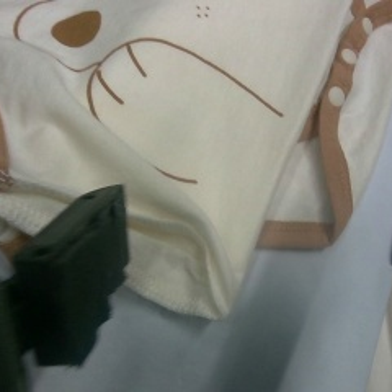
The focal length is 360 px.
Which of pixel <49, 292> and the bodysuit at <209, 99> is the camera farther from? Answer: bodysuit at <209, 99>
Which of pixel <280, 96> and pixel <49, 100> is the camera farther from? Answer: pixel <280, 96>
Which of pixel <126, 342> and pixel <80, 67> is the camera farther from? Answer: pixel <80, 67>
Would you say pixel <312, 188> sits under 30cm away from the camera? (Y/N) Answer: Y
How far does the camera sit from pixel <326, 180>, in cm? Answer: 14.2
Q: distance between the bodysuit at <209, 99> and pixel <49, 292>, in cm? Answer: 9.9
